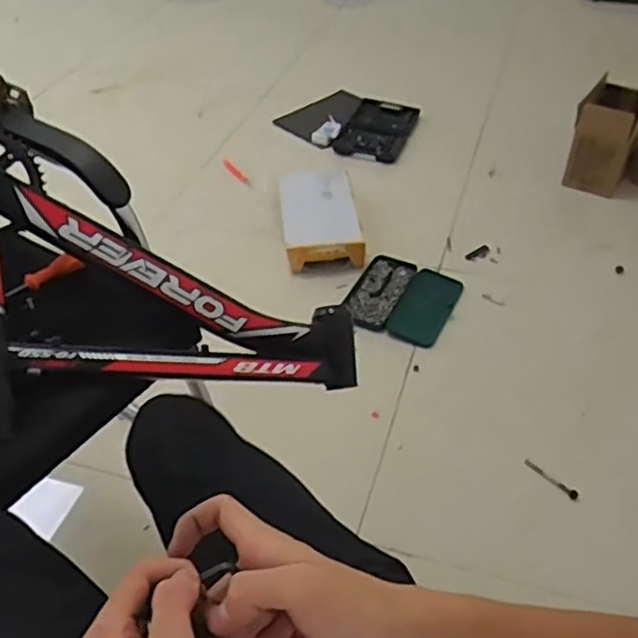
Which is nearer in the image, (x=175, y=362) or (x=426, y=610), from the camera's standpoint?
(x=426, y=610)

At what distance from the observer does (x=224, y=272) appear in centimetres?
176.7

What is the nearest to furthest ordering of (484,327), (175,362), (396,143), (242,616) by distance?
(242,616)
(175,362)
(484,327)
(396,143)

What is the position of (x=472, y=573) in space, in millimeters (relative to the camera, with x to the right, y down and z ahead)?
(314, 520, 1329)

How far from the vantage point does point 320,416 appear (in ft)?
4.261

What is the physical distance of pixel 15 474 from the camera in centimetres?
77.8

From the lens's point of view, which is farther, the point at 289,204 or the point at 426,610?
the point at 289,204

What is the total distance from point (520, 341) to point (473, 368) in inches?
5.42

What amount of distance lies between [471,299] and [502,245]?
21.0 cm

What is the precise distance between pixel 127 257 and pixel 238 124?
146.9 centimetres

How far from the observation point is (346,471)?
4.217 feet

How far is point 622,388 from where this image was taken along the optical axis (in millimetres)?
1407

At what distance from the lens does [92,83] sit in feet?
7.773

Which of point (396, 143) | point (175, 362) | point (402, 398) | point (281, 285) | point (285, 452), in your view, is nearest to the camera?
point (175, 362)

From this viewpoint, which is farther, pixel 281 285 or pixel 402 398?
pixel 281 285

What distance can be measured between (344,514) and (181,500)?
23.26 inches

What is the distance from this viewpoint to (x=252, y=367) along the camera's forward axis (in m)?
0.901

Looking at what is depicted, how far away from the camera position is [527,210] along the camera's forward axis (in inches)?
67.71

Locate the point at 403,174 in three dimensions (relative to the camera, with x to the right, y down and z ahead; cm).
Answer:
(25.0, -42.4, 196.6)

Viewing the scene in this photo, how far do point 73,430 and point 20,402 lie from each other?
0.071 m

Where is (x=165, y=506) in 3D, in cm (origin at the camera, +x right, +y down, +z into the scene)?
(-16.8, 20.5, 72.6)

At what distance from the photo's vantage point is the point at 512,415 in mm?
1444

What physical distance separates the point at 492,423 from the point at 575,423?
17.5cm
